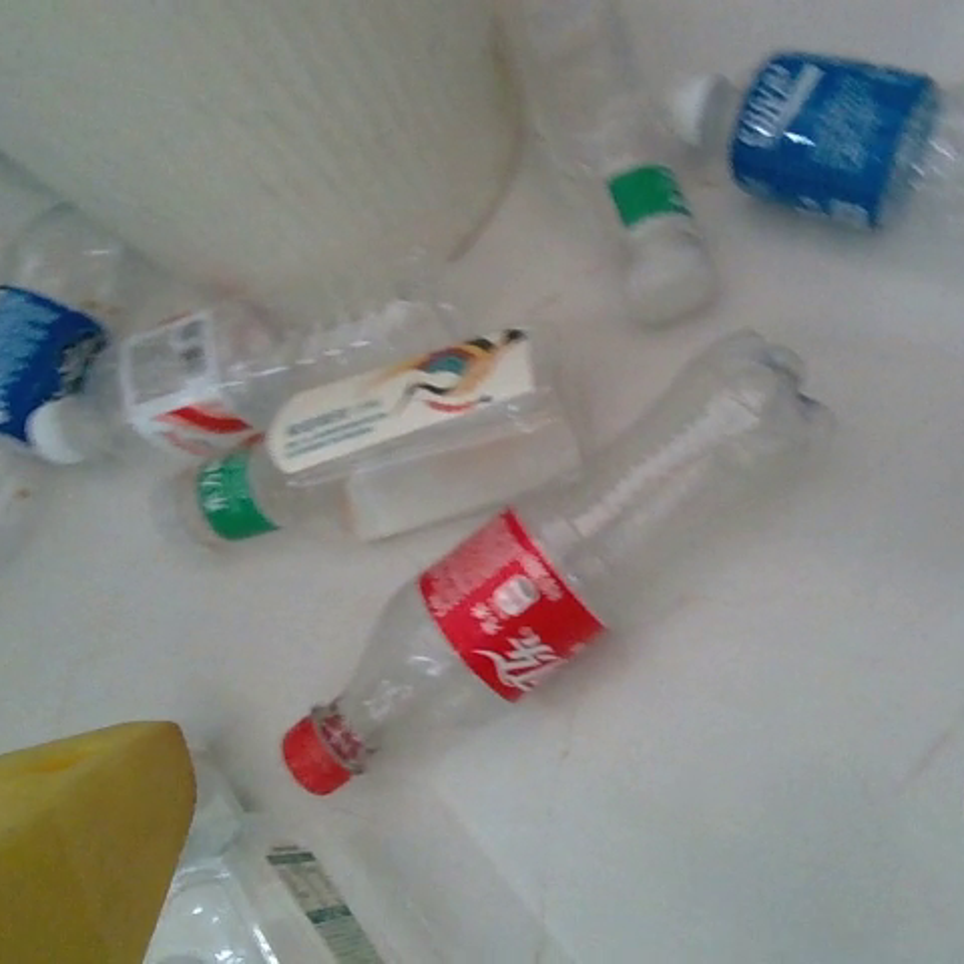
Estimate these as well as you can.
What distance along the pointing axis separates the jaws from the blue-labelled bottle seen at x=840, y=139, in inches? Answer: 10.9
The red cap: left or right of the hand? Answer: left
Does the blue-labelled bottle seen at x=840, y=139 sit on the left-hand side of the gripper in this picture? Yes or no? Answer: no
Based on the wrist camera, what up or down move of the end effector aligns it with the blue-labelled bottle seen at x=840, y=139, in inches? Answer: 2.1 up
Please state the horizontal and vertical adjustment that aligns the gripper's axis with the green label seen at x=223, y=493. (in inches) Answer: 6.1 to the left, then 3.4 down
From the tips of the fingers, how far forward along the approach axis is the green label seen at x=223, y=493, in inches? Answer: 9.3
